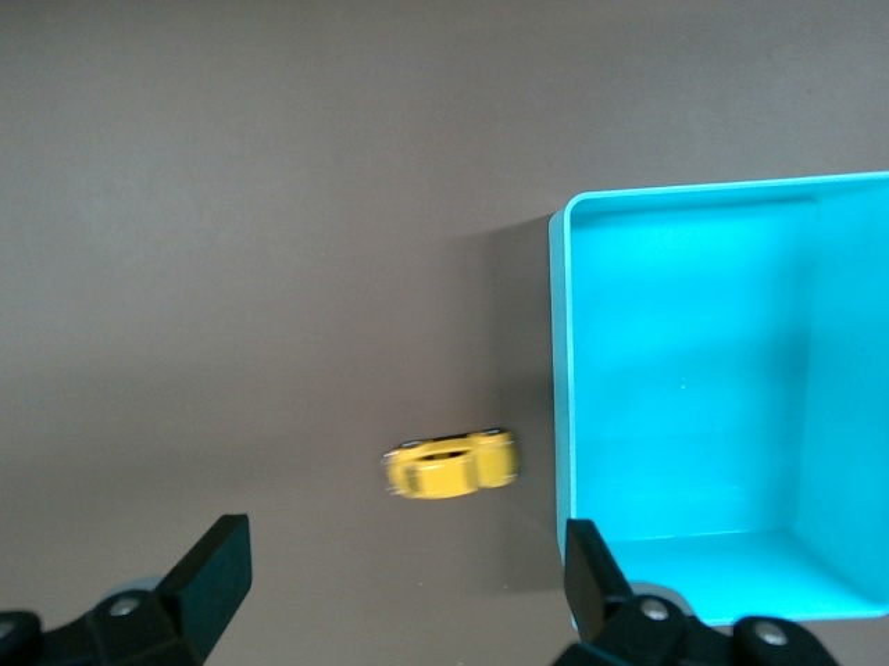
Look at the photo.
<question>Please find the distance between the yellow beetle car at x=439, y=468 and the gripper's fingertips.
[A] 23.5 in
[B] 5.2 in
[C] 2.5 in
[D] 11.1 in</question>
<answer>[D] 11.1 in</answer>
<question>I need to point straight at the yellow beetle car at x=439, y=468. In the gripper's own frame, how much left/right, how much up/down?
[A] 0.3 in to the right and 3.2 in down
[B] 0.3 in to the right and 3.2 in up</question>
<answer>[A] 0.3 in to the right and 3.2 in down</answer>
